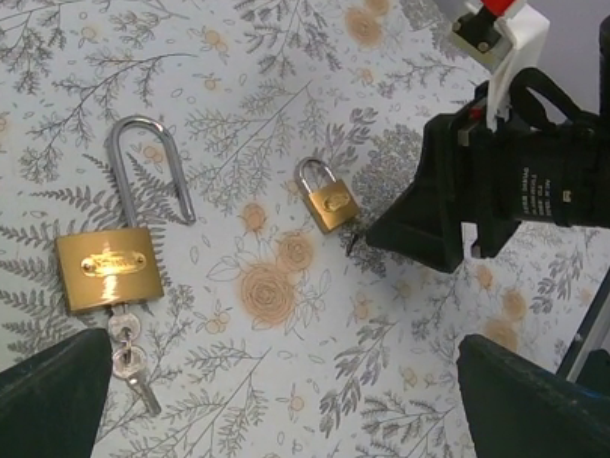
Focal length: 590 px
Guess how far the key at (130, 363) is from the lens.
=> The depth is 34.2 centimetres.
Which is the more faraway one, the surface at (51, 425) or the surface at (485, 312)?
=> I'd go with the surface at (485, 312).
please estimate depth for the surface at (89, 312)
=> About 34.1 centimetres.
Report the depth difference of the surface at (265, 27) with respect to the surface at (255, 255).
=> Just about 7.9 centimetres.
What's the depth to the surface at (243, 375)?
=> 37.6 centimetres or so.
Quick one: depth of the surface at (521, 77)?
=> 35.1 centimetres, roughly.
